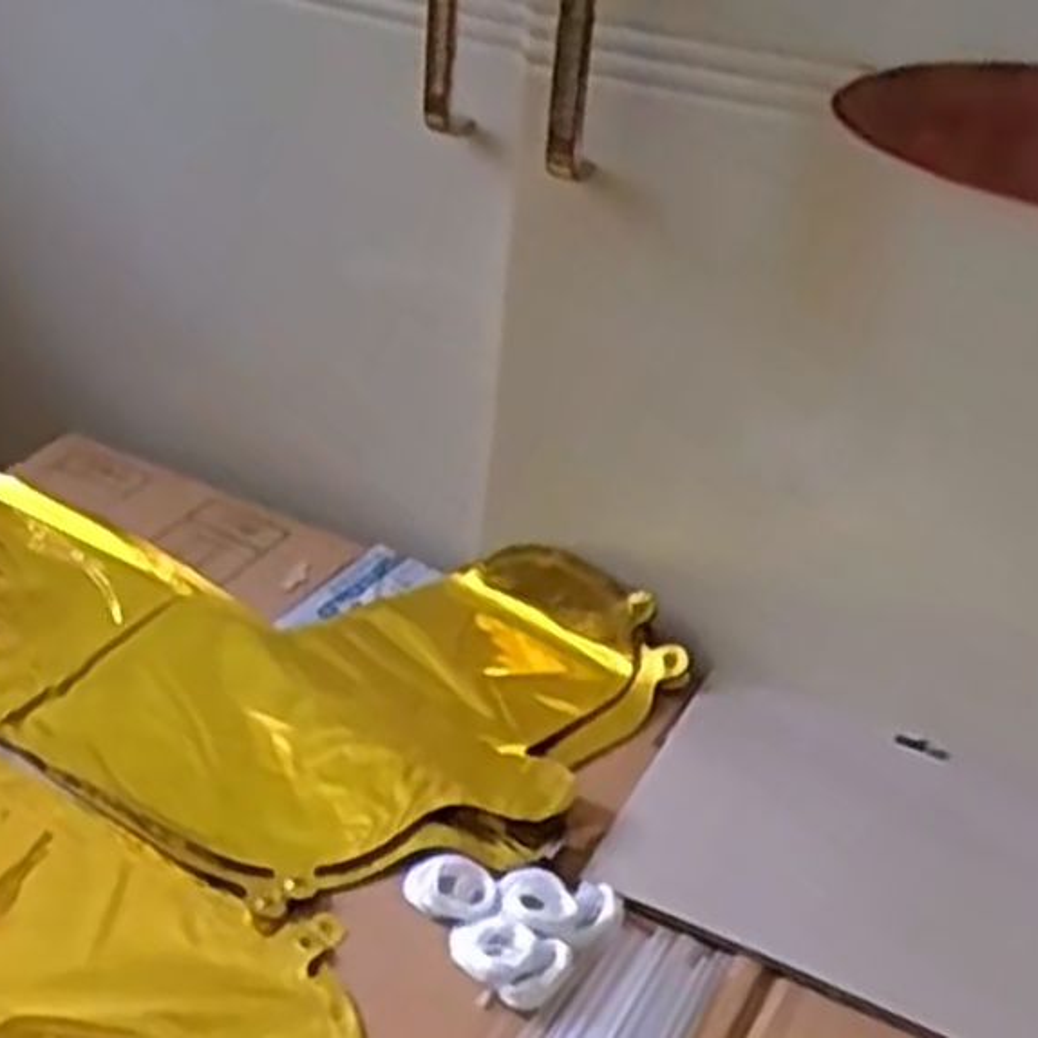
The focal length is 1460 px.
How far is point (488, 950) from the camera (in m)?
0.532
